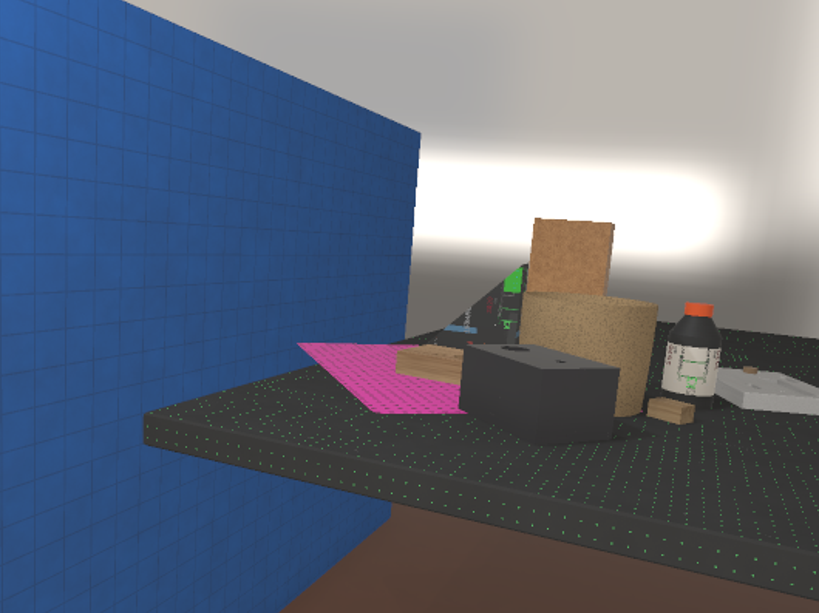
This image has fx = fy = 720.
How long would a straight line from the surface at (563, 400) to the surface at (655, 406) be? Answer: 0.183 meters
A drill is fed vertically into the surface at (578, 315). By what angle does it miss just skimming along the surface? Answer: 0°
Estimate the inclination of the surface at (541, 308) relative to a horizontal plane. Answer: 90°
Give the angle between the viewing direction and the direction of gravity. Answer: 84°
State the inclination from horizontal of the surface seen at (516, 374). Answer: 90°
